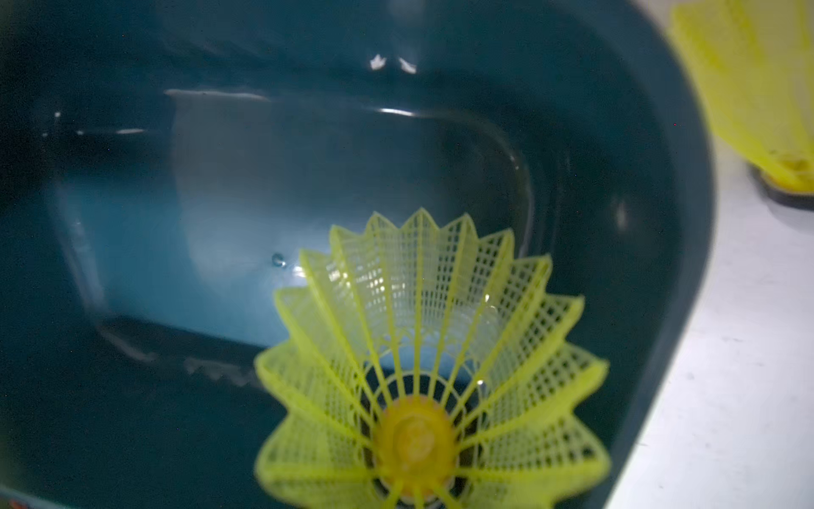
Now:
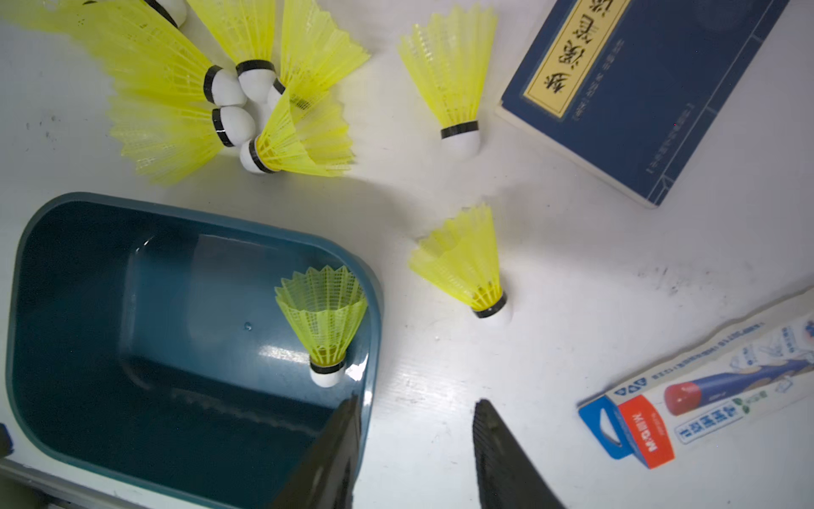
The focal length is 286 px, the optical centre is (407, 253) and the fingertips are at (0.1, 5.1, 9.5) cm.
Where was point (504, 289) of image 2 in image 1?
out of view
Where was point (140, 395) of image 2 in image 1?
[139, 373]
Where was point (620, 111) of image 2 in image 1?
out of view
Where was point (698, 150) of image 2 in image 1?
out of view
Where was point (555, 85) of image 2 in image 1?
out of view
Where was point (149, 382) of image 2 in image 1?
[149, 352]
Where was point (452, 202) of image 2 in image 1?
out of view
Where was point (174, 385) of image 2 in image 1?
[189, 354]
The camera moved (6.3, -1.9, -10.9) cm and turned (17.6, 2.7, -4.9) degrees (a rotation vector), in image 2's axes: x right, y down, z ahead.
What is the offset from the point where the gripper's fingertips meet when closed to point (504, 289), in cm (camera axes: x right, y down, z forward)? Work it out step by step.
In image 1: out of view, so can't triangulate
Depth by eye ≈ 21.2 cm
Right of the camera ≈ 7.2 cm
Down from the camera ≈ 2.5 cm
From the fingertips = (right, down, depth) − fingertips = (7.2, 2.5, 21.2) − (0.1, 5.1, 9.5) = (7.1, -2.6, 11.7) cm
If I closed now, would that point be between the fingertips? no
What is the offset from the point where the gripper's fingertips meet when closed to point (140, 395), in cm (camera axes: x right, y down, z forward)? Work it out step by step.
In image 1: (139, 373)
Lens distortion: small
With the camera's turn undone = (139, 373) rotated by (-17.6, -2.7, 4.9) degrees = (38, 474)
Shift in x = 38 − 140 = -102 px
Pixels from centre = 38 − 407 = -369 px
Depth = (focal length × move right − pixels from centre × move ahead) / shift = (286 × 6.3 − (-369) × (-10.9)) / (-102) = (1801.8 − 4022.1) / (-102) = -2220.3 / (-102) = 21.8 cm
Right of the camera ≈ -20.4 cm
Down from the camera ≈ 10.2 cm
From the fingertips = (right, down, depth) − fingertips = (-20.4, 10.2, 21.8) − (0.1, 5.1, 9.5) = (-20.5, 5.1, 12.3) cm
If I closed now, would that point be between the fingertips? no
